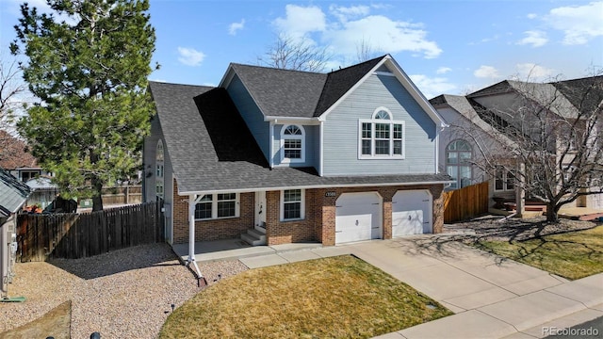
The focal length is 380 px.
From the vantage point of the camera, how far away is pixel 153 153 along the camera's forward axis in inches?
730

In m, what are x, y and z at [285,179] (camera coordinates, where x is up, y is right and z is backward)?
(-0.39, -0.65, -14.86)

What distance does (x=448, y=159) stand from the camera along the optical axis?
2559cm

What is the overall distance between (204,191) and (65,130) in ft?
22.8

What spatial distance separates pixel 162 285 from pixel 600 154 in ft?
68.4

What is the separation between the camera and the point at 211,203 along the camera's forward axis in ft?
51.9

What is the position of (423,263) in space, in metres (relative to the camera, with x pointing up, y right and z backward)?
(-3.45, 4.49, -13.91)

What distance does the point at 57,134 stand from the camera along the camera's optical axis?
49.1ft

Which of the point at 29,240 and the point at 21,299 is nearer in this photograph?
the point at 21,299

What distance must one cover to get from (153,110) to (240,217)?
617 cm

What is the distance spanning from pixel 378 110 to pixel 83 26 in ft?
43.8

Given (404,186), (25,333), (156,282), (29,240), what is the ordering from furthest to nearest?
1. (404,186)
2. (29,240)
3. (156,282)
4. (25,333)

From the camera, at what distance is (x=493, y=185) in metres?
24.2

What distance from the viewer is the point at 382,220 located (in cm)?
1689

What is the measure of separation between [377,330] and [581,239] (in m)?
13.8

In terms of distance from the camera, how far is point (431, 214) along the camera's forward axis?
18.2 m

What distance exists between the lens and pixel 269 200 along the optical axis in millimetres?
14836

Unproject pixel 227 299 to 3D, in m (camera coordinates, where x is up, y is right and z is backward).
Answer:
(-3.59, -2.03, -10.38)

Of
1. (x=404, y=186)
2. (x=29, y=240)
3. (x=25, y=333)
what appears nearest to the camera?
(x=25, y=333)

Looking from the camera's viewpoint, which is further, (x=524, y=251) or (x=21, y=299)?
(x=524, y=251)

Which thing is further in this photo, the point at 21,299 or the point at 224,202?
the point at 224,202

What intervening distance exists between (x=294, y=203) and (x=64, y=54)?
11.2m

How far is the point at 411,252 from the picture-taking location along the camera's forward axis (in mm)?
14984
